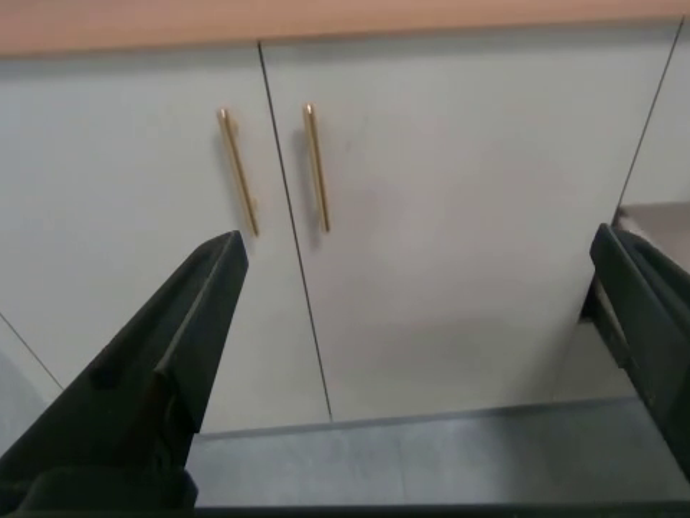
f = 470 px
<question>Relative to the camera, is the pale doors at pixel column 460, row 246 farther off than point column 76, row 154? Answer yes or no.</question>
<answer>Yes</answer>
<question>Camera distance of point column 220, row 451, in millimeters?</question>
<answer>It's 879 millimeters away.</answer>
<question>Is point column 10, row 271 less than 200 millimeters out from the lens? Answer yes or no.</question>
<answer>No</answer>
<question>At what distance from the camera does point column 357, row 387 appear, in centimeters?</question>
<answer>I'd say 73.1 centimeters.</answer>
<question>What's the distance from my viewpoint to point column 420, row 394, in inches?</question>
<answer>It's about 30.0 inches away.</answer>
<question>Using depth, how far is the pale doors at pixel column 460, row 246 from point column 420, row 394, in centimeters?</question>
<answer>31.5 centimeters</answer>
